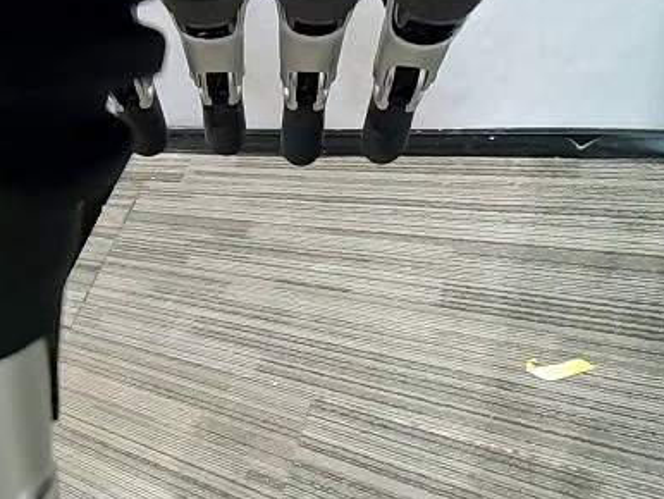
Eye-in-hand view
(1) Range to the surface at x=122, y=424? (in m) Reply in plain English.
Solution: The range from the camera to the surface at x=122, y=424 is 0.783 m.
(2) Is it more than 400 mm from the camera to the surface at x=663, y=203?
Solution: Yep
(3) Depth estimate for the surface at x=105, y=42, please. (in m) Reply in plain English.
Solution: The camera sees the surface at x=105, y=42 at a depth of 0.059 m.
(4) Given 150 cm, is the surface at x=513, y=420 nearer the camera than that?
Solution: Yep
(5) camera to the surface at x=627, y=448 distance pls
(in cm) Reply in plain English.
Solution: Seen from the camera, the surface at x=627, y=448 lies at a depth of 56.7 cm.
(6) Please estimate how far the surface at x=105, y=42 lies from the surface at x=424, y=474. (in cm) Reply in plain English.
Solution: From the surface at x=105, y=42 to the surface at x=424, y=474 it is 63.4 cm.
